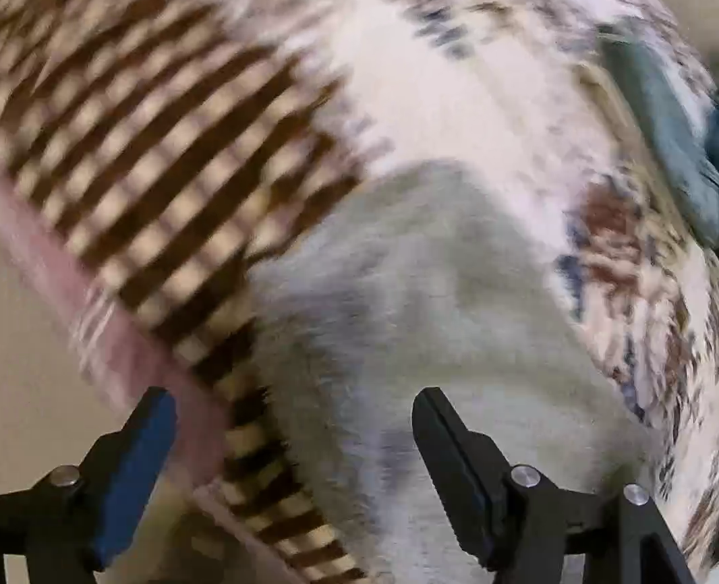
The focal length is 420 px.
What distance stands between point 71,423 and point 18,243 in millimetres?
510

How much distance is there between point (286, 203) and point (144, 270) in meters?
0.09

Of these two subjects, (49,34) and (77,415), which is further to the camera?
(77,415)

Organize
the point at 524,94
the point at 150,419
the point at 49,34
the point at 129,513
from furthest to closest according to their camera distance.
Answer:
the point at 524,94, the point at 49,34, the point at 150,419, the point at 129,513

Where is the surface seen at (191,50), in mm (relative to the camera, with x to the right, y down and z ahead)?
(-105, -159, 214)

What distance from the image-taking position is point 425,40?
297mm

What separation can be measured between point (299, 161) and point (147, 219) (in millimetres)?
95

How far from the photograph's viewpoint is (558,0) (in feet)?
1.46

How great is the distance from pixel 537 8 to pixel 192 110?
476 millimetres

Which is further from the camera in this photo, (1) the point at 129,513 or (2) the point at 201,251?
(2) the point at 201,251

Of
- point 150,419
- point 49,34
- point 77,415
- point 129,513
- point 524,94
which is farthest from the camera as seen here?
point 77,415

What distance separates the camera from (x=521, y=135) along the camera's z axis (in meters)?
0.32

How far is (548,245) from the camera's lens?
0.32 m

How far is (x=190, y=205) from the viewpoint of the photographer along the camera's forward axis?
20.3cm

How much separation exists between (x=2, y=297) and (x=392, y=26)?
0.73m

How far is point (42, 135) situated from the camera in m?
0.17

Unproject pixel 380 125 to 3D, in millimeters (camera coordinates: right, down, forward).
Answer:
(17, -113, 261)

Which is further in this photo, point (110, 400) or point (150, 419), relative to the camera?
point (110, 400)

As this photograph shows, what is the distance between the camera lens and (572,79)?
392mm

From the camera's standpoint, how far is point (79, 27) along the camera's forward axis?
186 mm

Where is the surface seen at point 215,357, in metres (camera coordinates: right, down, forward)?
(-0.075, 0.035, 0.201)

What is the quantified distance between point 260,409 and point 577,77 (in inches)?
19.78

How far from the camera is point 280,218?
0.22 meters
